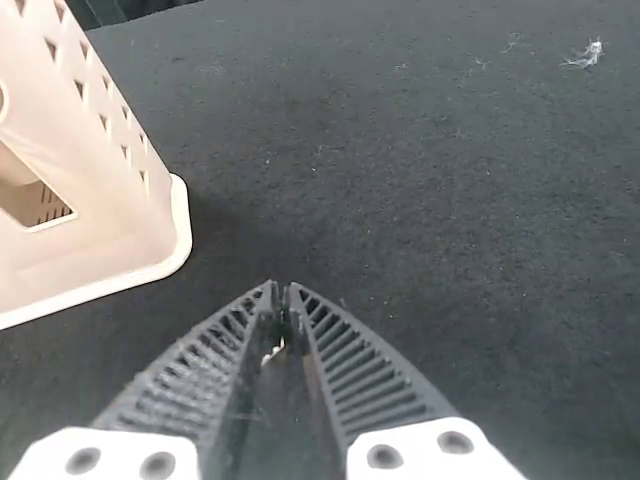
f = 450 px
Roughly how much farther back than the surface at (478, 197) is the surface at (428, 20) (inches)? 3.2
Who is nearer to the camera, the surface at (214, 389) or the surface at (519, 35)? surface at (214, 389)
How far from the camera would you say the surface at (533, 144) is (inches)? 8.8
Would the surface at (188, 144) be more than 30 inches from the camera in this shot? Reply YES or NO. NO
Estimate the camera's range to the surface at (517, 437). Answer in inches. 6.2
Using depth, how far is the surface at (214, 389) from the surface at (519, 35) (inches)? 10.7
